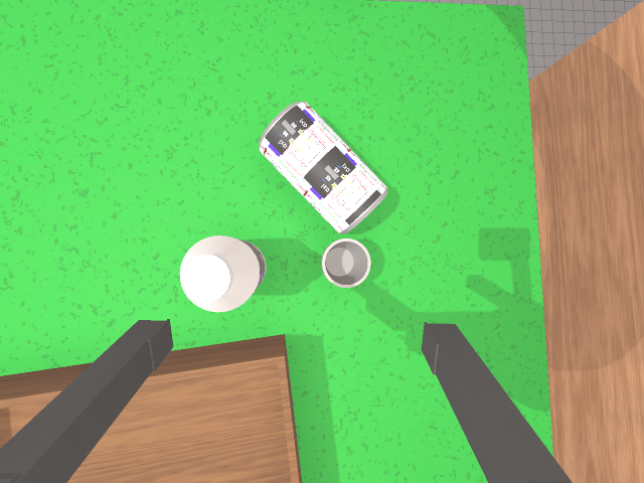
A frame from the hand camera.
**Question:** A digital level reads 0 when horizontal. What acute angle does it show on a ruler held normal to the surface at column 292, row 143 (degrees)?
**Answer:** 69°.

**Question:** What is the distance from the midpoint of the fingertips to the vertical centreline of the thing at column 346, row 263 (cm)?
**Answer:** 5.7 cm.

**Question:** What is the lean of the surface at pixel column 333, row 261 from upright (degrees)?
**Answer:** 90°.

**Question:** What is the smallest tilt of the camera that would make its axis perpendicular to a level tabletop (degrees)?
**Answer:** 7°.

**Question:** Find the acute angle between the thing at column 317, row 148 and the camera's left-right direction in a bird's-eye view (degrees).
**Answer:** 46°.

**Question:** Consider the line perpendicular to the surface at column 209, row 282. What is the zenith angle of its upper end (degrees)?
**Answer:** 0°.

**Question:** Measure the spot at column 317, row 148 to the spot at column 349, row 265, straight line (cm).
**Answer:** 12.8 cm.

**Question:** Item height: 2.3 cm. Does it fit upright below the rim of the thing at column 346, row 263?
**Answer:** Yes.

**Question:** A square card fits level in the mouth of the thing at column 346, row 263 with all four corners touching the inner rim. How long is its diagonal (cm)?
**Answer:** 4.1 cm.

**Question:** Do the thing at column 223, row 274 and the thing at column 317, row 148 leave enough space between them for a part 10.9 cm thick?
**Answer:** No.

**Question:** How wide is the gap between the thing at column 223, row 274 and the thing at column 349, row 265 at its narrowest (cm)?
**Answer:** 5.5 cm.

